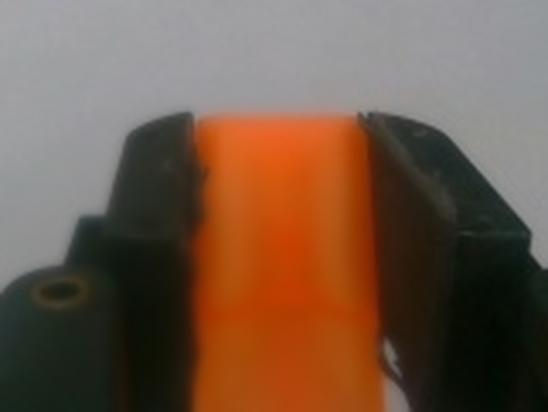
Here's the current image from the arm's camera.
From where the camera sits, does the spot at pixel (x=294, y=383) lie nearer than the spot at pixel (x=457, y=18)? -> Yes.
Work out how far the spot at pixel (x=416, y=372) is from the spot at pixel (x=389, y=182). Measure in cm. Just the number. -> 2.3
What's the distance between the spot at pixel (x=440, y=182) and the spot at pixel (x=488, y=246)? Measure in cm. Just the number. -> 1.2
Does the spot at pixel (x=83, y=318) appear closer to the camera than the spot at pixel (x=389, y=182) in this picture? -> Yes.
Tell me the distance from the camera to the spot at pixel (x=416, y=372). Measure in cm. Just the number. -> 8.7
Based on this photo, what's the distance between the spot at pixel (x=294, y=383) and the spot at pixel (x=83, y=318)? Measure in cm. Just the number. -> 2.8
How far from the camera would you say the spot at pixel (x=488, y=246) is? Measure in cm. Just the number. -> 7.8
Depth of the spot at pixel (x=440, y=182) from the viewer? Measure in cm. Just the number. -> 8.7
